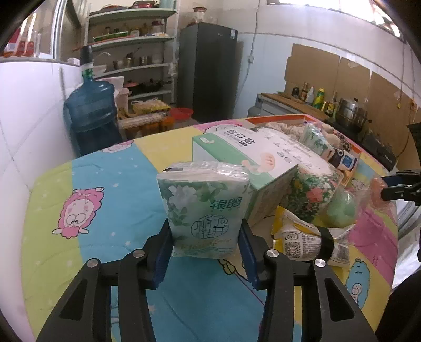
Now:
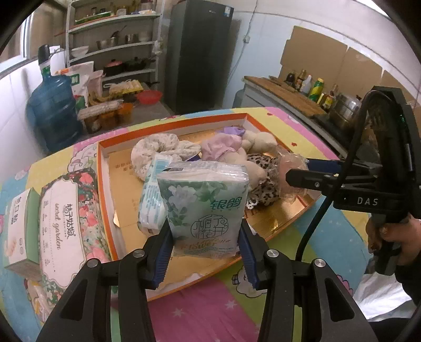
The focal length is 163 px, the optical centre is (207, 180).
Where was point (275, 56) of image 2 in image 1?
[279, 72]
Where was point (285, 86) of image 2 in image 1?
[294, 99]
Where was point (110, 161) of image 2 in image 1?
hidden
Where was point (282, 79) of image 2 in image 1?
[289, 93]
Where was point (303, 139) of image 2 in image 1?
hidden
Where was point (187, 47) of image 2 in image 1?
[200, 68]
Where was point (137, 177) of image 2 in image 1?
hidden
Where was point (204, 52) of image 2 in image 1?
[214, 73]
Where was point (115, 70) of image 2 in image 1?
[133, 91]
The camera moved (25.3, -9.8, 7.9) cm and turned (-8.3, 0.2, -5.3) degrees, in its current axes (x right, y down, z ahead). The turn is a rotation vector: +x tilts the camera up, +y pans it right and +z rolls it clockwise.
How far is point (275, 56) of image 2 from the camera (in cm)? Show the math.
In image 1: (279, 72)
Lens distortion: too large to triangulate
Estimated depth: about 116.0 cm
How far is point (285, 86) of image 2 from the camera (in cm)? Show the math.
In image 1: (294, 99)
Lens distortion: too large to triangulate
Estimated depth: about 101.5 cm
